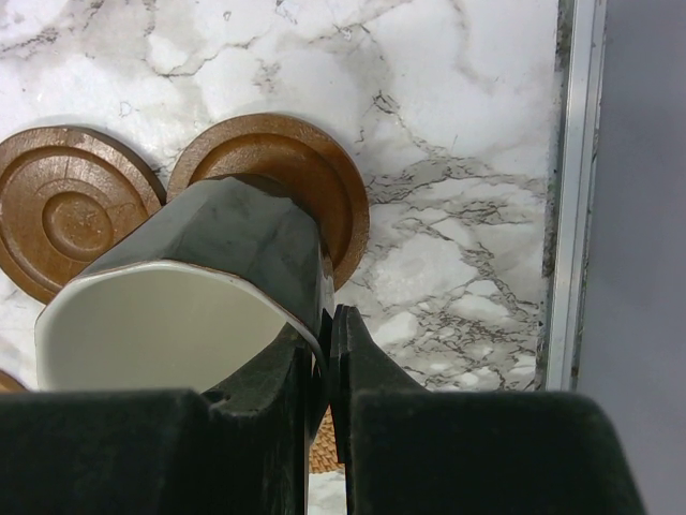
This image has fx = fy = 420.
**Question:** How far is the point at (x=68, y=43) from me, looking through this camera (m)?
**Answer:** It's about 0.212 meters away.

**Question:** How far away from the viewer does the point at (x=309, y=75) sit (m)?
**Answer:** 0.212 meters from the camera.

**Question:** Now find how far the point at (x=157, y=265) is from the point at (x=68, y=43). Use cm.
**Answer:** roughly 18.3 centimeters

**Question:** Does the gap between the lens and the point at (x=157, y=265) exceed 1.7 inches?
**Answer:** Yes.

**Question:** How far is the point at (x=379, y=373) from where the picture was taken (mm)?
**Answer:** About 84 millimeters.

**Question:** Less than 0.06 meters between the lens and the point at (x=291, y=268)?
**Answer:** No.

